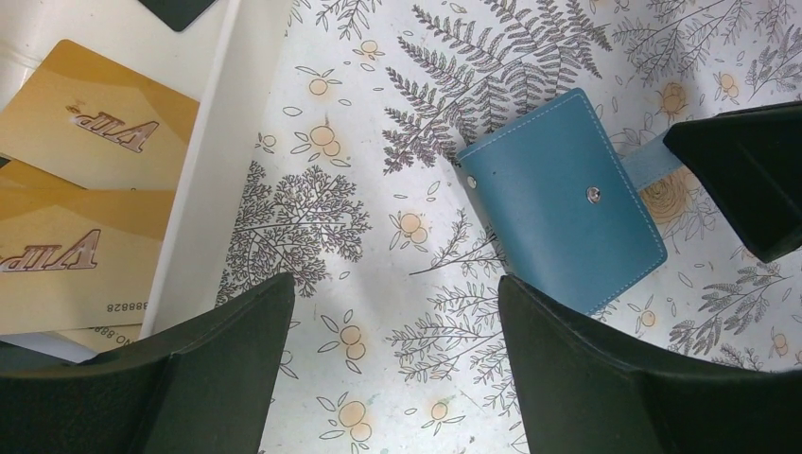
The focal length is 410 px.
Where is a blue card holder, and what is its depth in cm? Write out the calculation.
Pixel: (569, 218)
Edges: (515, 121), (611, 300)
Size in pixels = √((611 - 515)² + (300 - 121)²) = 203 px
Actual size ≈ 10.1 cm
Depth = focal length · actual size / size in pixels = 410 · 10.1 / 203 = 20.4 cm
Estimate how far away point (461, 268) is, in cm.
20.7
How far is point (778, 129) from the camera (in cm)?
16.6
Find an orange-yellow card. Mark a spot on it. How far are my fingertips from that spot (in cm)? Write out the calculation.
Where the fingertips would meet: at (396, 282), depth ≈ 14.9 cm
Orange-yellow card: at (95, 123), depth ≈ 16.6 cm
Ahead = object depth - fingertip depth = 16.6 - 14.9 = 1.7 cm
Right of the fingertips ≈ -12.4 cm
Down from the fingertips ≈ -6.3 cm
Distance = √(ahead² + right² + down²) = √(1.7² + (-12.4)² + (-6.3)²) = 14.0 cm
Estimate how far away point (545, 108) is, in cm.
20.0
